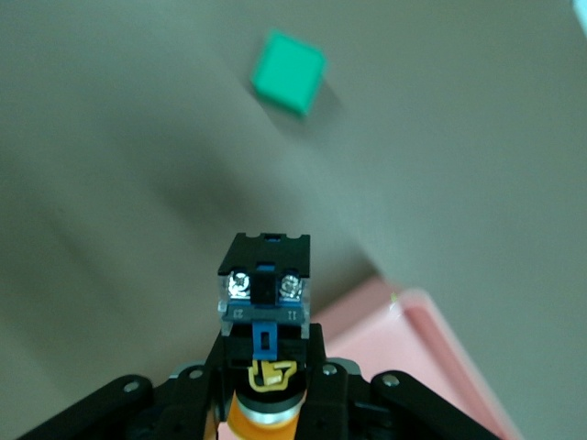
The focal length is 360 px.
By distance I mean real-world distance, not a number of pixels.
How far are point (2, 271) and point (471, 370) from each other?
44.9cm

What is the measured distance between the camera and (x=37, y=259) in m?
0.356

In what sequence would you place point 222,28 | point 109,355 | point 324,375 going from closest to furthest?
point 324,375, point 222,28, point 109,355

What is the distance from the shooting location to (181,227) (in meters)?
0.356

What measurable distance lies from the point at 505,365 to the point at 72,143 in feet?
1.637

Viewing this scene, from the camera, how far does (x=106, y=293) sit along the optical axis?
360mm

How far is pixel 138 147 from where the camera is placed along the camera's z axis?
0.349 metres

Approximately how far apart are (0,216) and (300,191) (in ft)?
0.988

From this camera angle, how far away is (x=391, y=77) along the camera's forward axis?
0.348 meters

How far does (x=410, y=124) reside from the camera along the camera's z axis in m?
0.352

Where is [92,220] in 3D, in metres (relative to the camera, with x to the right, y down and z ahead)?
(-0.204, -0.001, 0.354)

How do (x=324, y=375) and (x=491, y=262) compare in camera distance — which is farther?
(x=491, y=262)

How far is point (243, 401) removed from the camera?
0.418 ft

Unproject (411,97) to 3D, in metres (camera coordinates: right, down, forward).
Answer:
(0.115, -0.123, 0.350)

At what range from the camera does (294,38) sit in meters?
0.344

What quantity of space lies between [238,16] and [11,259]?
33.2 cm

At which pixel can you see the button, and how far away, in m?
[264,315], 0.122 m

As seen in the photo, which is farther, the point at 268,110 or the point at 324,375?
the point at 268,110
